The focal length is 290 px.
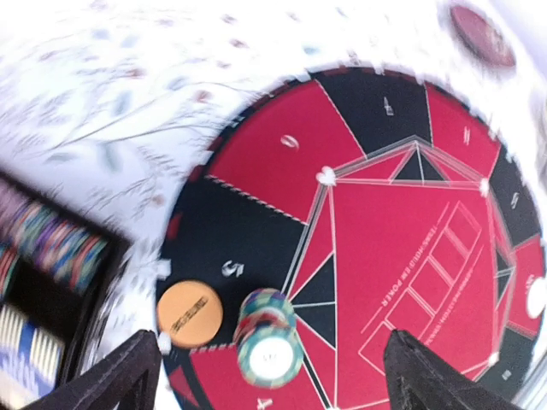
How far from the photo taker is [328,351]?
212mm

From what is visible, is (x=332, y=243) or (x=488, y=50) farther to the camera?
(x=488, y=50)

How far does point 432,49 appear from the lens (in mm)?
323

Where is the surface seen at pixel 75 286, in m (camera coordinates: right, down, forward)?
(-0.131, 0.057, 0.159)

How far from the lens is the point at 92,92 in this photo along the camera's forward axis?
0.760ft

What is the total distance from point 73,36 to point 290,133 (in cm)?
27.5

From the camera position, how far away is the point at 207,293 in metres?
0.20

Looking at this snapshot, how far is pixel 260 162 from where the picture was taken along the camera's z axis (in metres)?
0.24

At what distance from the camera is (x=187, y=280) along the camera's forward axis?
0.21 metres

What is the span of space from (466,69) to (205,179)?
15.47 inches

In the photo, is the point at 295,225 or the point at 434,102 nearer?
the point at 295,225

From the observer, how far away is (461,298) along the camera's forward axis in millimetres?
243

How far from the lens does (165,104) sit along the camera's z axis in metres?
0.24

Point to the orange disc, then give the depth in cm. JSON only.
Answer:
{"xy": [189, 313], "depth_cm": 20.0}

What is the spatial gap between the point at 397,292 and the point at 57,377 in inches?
11.32

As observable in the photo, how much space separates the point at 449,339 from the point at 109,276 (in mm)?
306

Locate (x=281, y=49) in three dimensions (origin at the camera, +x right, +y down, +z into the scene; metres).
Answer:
(0.011, -0.157, 0.275)

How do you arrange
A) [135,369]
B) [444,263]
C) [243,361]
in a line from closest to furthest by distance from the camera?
[135,369] < [243,361] < [444,263]
